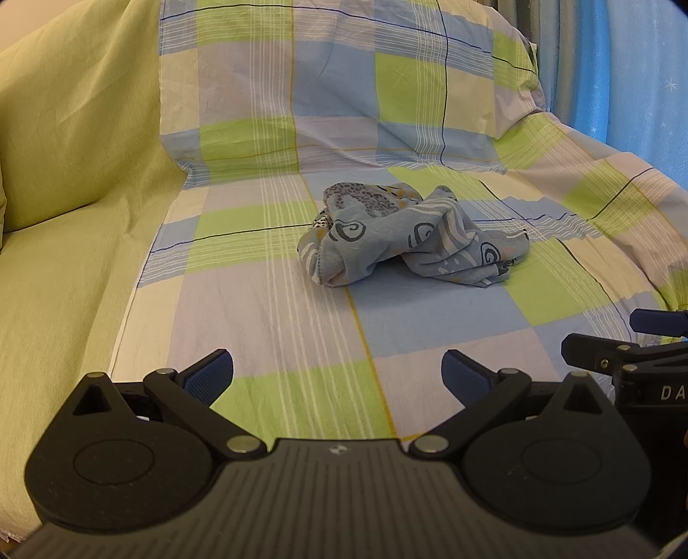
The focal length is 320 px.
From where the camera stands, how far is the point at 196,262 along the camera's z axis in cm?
34.5

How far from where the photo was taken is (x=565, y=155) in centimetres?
53.1

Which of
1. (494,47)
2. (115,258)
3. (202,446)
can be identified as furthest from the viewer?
(494,47)

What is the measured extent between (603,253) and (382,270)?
0.397m

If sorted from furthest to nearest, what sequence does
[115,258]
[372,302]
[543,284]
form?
[115,258], [543,284], [372,302]

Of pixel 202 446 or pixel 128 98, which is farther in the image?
pixel 128 98

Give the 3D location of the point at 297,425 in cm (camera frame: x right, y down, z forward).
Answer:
(-2.8, 10.6, 20.3)

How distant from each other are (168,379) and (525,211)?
0.576 meters

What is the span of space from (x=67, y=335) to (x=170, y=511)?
0.361 meters

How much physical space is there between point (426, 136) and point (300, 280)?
49.2cm

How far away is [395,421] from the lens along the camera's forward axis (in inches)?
8.21

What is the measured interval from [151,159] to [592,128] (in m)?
1.075

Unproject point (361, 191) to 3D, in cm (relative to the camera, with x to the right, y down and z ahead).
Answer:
(2.5, -9.0, 34.3)

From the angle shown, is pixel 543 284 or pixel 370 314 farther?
pixel 543 284

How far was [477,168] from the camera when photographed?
65.8 cm

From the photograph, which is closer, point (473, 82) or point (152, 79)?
point (152, 79)

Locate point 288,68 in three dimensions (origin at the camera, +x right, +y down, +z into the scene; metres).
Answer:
(-0.085, -0.348, 0.459)

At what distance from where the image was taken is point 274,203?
46.3cm

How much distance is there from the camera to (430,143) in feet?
2.096

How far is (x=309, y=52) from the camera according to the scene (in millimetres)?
454

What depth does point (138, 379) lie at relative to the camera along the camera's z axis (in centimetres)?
22.1

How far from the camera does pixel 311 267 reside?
0.942 ft

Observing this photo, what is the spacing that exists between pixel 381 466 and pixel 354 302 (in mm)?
238
